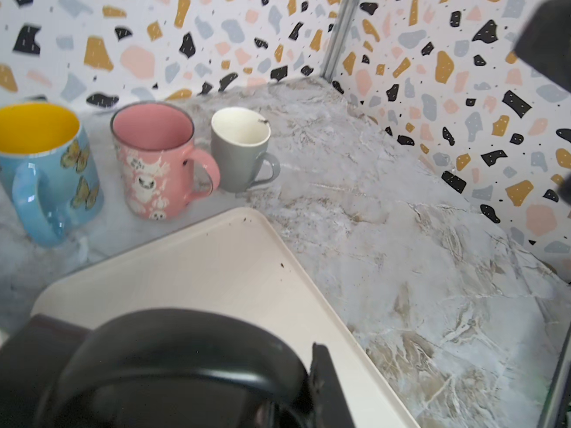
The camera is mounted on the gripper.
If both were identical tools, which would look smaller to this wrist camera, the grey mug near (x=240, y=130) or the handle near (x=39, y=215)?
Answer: the grey mug
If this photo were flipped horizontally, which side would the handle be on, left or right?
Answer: right
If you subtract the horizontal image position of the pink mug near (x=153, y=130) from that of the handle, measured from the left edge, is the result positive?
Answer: no
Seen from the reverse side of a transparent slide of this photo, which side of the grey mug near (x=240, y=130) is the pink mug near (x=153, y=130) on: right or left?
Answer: right
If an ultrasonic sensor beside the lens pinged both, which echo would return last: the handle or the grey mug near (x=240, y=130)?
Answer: the grey mug
